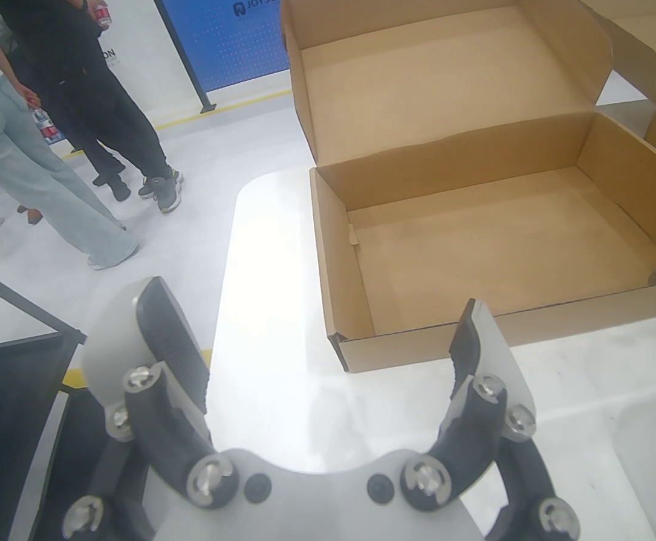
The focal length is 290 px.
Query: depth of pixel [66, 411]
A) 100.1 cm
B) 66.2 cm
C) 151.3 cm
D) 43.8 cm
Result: A) 100.1 cm
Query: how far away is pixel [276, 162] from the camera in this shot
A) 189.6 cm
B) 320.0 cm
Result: A) 189.6 cm
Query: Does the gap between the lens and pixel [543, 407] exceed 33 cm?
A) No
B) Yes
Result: A) No
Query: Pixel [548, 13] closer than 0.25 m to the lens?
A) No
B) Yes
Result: A) No
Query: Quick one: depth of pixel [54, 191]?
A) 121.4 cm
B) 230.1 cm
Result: A) 121.4 cm
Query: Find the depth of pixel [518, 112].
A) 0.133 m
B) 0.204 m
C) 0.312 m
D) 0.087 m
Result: C) 0.312 m
